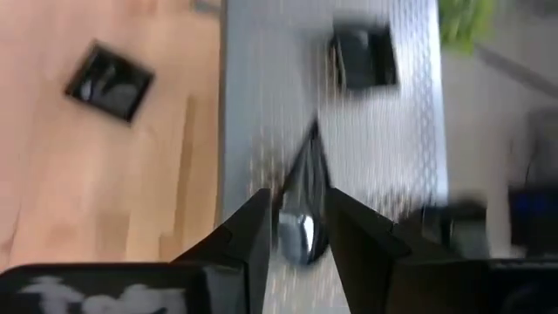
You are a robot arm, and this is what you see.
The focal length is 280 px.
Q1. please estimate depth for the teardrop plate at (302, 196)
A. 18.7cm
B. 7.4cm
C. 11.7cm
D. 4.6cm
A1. A

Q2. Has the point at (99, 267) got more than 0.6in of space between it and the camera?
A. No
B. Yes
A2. B

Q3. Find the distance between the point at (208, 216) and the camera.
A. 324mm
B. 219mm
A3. A

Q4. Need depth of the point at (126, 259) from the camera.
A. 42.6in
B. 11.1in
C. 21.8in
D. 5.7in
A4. B

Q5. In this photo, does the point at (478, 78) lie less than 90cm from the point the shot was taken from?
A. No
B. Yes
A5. A

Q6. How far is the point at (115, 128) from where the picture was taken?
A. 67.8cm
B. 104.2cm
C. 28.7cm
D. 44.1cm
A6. C

